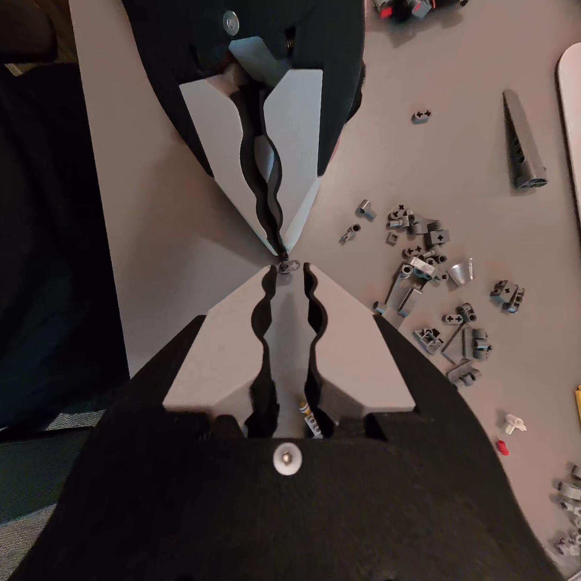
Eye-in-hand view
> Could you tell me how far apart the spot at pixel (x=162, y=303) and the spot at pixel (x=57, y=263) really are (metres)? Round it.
approximately 0.09 metres
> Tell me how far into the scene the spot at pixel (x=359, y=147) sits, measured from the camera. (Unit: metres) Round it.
approximately 0.19 metres
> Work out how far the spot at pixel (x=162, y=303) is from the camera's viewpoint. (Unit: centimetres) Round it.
approximately 17 centimetres
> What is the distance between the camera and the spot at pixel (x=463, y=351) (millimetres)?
approximately 199 millimetres
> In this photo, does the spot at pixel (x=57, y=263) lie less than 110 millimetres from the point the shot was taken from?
no
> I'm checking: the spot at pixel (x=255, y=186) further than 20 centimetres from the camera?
no
